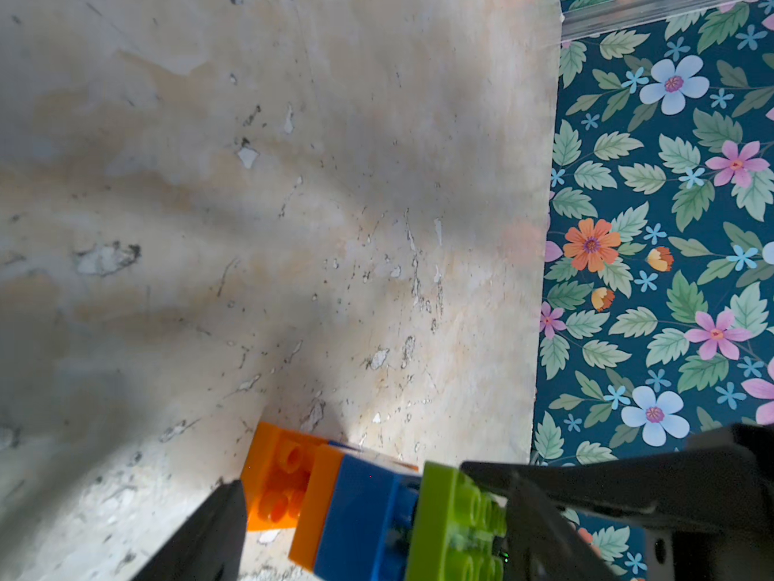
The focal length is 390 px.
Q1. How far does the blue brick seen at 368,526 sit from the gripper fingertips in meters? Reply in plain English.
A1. Something like 0.019 m.

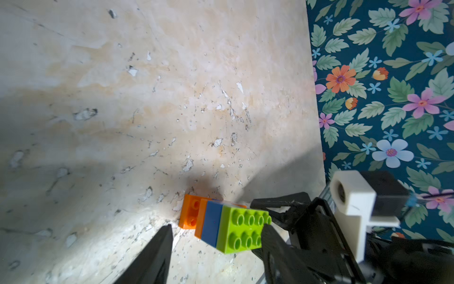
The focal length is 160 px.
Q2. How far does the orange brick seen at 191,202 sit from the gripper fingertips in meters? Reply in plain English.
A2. Something like 0.078 m.

